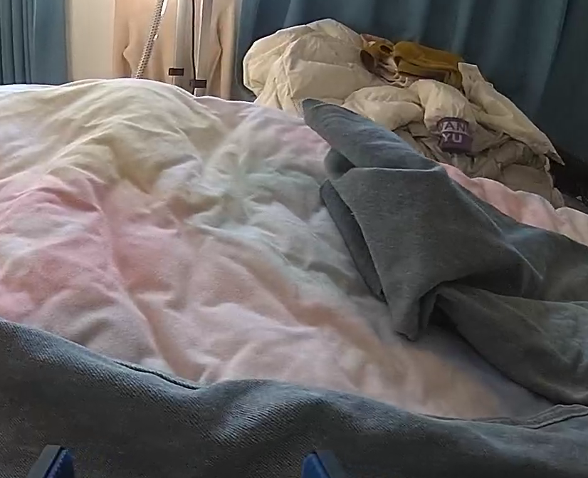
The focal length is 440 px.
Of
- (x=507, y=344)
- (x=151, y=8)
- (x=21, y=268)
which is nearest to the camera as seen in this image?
(x=21, y=268)

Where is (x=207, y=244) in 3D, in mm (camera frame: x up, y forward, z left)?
(-4, 304, 60)

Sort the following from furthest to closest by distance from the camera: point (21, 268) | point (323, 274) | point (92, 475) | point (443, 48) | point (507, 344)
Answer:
point (443, 48) → point (323, 274) → point (507, 344) → point (21, 268) → point (92, 475)

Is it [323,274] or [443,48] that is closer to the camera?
[323,274]

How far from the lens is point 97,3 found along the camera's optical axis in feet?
4.30

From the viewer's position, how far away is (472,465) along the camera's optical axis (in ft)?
0.53

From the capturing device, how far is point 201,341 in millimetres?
230

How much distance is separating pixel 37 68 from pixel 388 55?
1180mm

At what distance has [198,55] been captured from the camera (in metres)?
1.19

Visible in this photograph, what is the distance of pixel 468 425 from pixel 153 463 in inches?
5.38

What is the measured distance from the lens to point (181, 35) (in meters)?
1.22

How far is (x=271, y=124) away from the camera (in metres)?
0.50

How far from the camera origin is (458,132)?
976 mm

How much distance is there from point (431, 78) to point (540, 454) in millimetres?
1049

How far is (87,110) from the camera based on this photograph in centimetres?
42.1

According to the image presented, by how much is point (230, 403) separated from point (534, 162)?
46.77 inches

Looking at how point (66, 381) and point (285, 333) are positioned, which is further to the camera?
point (285, 333)

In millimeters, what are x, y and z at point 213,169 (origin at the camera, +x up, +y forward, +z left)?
(66, 401, 72)

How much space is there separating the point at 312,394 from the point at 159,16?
4.062 ft

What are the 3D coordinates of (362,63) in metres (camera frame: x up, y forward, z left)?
(0.507, 1.181, -0.217)

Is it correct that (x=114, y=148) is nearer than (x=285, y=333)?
No

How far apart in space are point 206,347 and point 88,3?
1.58m

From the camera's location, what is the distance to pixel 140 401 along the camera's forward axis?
14.4cm
